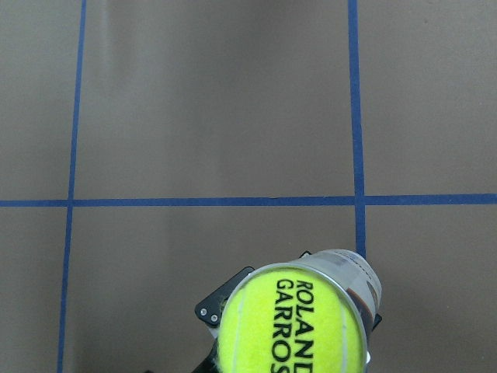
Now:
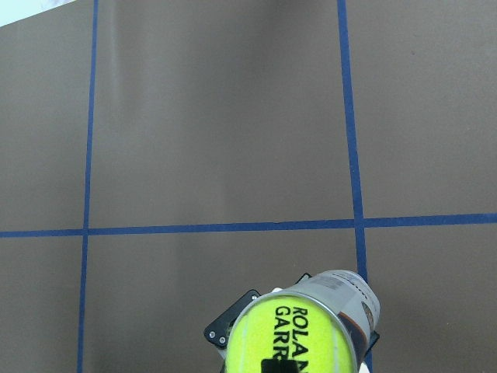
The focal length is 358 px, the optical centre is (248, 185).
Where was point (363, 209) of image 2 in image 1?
[364, 186]
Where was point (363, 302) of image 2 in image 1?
[367, 282]
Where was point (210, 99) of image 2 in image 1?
[207, 66]
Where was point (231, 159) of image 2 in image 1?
[227, 130]
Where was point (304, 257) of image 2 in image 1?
[301, 235]
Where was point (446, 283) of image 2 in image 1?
[448, 265]
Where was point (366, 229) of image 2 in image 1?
[366, 207]
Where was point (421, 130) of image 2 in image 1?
[430, 104]
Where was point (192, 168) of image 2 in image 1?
[185, 138]
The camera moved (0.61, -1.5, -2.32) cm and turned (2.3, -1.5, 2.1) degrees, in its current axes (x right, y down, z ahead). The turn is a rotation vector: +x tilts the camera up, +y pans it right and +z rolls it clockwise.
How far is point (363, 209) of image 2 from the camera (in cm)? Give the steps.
Match in image 1: (364, 186)
Lens distortion: small
With the camera's turn undone = (364, 186) rotated by (-2.3, 1.5, -2.1) degrees = (375, 196)
Parallax in y = 196 - 209 = -13 px
Pixels from centre = 196 - 185 = 11 px
Depth = (focal length × move down - pixels from centre × move ahead) / parallax = (358 × (-1.5) - 11 × (-2.32)) / (-13) = (-537 - (-25.52)) / (-13) = -511.48 / (-13) = 39.3 cm
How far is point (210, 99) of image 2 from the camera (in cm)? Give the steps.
Match in image 1: (207, 66)
Lens distortion: small
With the camera's turn undone = (207, 66) rotated by (-2.3, 1.5, -2.1) degrees = (213, 83)
Parallax in y = 83 - 99 = -16 px
Pixels from centre = 83 - 185 = -102 px
Depth = (focal length × move down - pixels from centre × move ahead) / parallax = (358 × (-1.5) - (-102) × (-2.32)) / (-16) = (-537 - 236.64) / (-16) = -773.64 / (-16) = 48.4 cm
